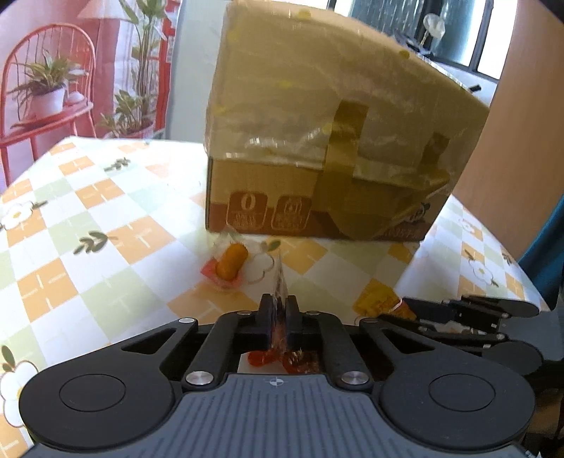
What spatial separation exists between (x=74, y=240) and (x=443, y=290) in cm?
41.3

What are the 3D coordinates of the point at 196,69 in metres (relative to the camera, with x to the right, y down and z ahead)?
(-0.474, -0.982, 1.240)

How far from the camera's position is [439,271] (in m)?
0.30

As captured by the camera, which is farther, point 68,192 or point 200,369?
point 68,192

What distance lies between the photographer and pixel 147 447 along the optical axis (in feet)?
0.11

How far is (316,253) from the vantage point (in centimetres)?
27.3

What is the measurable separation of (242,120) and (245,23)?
0.08 meters

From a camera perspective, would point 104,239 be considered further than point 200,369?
Yes

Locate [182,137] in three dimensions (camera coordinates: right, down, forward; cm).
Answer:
(-60.4, -63.8, 149.1)

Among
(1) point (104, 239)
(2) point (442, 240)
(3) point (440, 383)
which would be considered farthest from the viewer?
(2) point (442, 240)

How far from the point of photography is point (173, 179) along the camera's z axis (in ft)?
1.06

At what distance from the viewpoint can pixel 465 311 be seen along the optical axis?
7.30 inches

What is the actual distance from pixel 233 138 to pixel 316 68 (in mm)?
85

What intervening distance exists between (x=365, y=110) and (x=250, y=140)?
0.331 feet

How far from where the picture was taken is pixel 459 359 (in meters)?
0.06

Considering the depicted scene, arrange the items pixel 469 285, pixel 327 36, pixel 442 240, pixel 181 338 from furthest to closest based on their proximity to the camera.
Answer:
pixel 442 240
pixel 469 285
pixel 327 36
pixel 181 338

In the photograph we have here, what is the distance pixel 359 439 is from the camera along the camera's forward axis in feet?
0.13

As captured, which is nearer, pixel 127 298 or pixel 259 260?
pixel 127 298

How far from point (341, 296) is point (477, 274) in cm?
25.3

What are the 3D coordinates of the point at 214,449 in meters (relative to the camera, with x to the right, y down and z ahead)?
(-0.012, 0.040, 0.037)

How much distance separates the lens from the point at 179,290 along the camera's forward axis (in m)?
0.20

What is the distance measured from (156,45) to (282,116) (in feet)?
3.94

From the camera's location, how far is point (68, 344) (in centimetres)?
13.4
